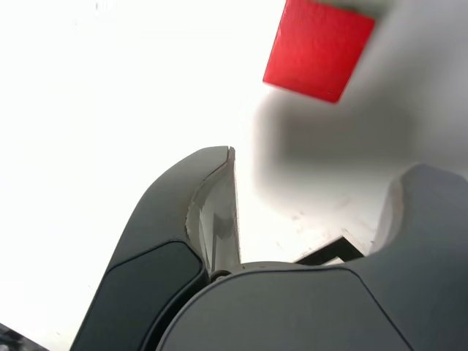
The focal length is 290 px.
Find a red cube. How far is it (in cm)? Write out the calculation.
Pixel: (317, 50)
Edge pixels: (276, 37), (357, 61)
Apparent size = sqrt((357 - 276)^2 + (61 - 37)^2) = 84 px
Physical size: about 4.0 cm
Distance = focal length * physical size / apparent size = 290 * 4.0 / 84 = 13.8 cm
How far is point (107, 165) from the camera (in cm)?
24.8
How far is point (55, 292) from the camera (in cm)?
39.2
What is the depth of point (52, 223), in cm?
30.9
